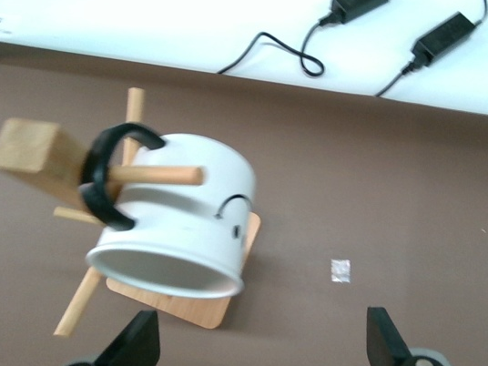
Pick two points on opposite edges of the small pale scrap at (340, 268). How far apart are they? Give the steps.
Physical span ≈ 3.0 cm
Opposite edges: (340, 259), (340, 282)
Apparent span = 282 - 259 = 23 px
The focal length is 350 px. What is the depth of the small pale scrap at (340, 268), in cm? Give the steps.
Distance from the camera = focal length · physical span / apparent span = 350 · 3.0 / 23 = 45.7 cm
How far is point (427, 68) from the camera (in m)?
0.603
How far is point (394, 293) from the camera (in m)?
0.472
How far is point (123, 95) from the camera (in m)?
0.563
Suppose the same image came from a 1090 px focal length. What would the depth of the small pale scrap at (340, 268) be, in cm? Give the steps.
Distance from the camera = focal length · physical span / apparent span = 1090 · 3.0 / 23 = 142.2 cm
